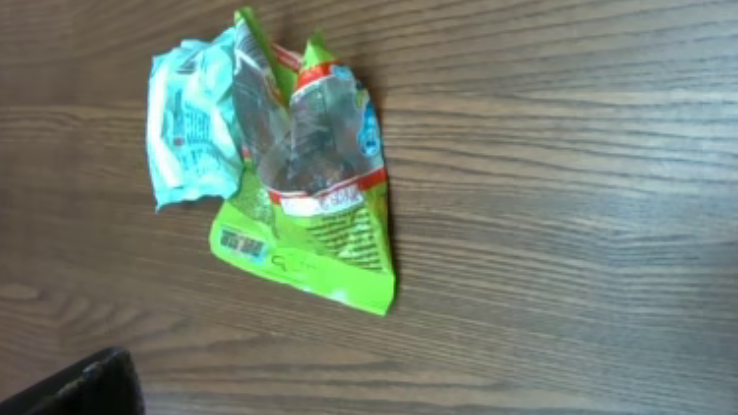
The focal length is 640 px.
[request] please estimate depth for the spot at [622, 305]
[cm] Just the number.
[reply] 32.8
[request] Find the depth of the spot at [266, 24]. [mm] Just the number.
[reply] 451
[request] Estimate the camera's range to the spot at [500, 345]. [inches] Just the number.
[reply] 14.5
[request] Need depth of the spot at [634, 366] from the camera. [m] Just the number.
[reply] 0.327
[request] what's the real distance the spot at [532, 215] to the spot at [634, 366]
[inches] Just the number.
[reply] 3.7
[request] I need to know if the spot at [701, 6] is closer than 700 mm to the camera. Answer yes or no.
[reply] Yes
